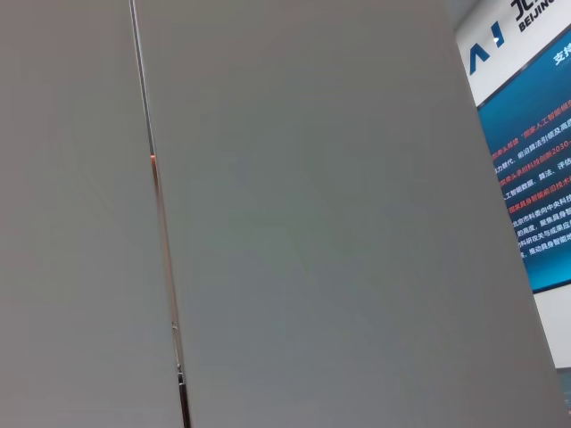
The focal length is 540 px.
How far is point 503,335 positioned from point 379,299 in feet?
0.524

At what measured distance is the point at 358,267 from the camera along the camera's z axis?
1.814 ft

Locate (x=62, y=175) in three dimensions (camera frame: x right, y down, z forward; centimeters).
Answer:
(-19.6, -3.4, 46.7)

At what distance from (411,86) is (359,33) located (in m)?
0.087

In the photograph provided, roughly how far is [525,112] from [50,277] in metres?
6.780

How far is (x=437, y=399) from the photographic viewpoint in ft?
1.801

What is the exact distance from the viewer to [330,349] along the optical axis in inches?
20.39

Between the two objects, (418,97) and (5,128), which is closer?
(5,128)

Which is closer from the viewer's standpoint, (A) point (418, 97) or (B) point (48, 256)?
(B) point (48, 256)

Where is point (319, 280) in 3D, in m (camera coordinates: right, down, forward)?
(0.028, 0.064, 0.532)

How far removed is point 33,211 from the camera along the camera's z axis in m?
0.452

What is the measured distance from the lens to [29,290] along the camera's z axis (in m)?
0.435

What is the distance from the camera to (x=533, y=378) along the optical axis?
0.604 meters

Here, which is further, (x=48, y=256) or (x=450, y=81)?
(x=450, y=81)

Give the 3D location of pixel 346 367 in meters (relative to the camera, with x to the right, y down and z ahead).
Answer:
(0.053, 0.146, 0.519)

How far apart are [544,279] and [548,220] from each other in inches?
43.01

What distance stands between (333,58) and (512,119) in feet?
21.731

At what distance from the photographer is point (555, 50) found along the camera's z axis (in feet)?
18.808

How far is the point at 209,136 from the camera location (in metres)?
0.527

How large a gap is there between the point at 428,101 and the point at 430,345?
28.6 centimetres

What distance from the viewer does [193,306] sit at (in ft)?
1.570
